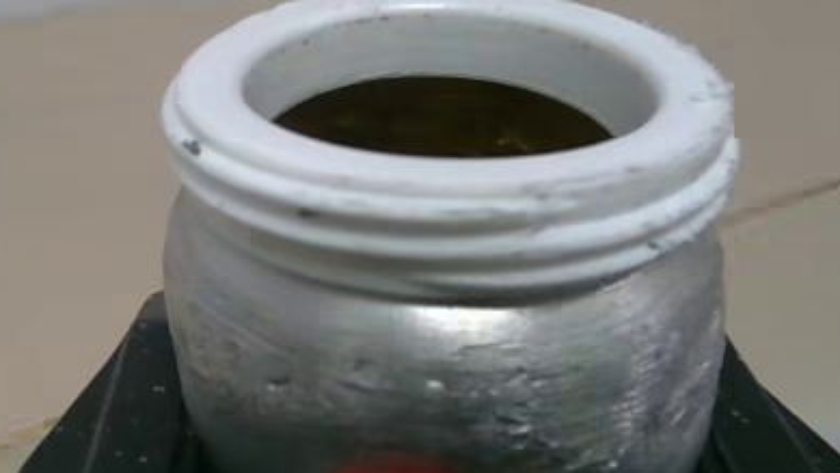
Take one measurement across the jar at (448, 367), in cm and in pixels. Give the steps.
Physical size ~ 4.0 cm
Edge pixels: (180, 367), (717, 367)
Size in pixels = 717 - 180 = 537 px
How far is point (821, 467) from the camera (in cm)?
6.4
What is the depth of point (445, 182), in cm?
5.3
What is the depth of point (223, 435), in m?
0.06
